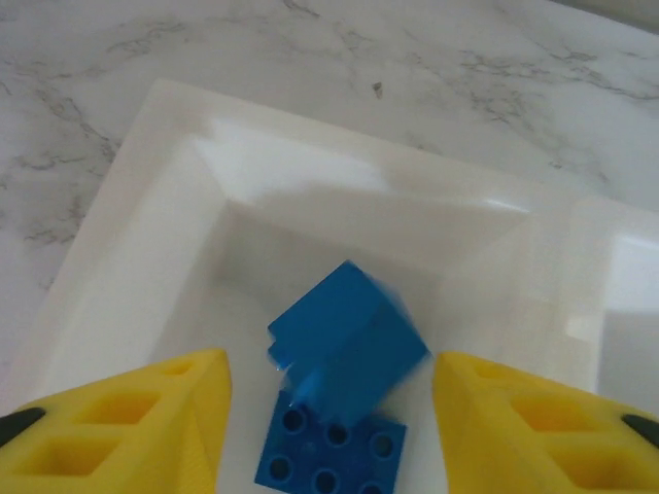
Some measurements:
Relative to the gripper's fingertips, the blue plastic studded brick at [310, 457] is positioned 0.7 cm left, 5.8 cm down and 1.5 cm forward.
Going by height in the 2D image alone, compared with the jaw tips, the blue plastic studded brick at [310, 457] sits lower.
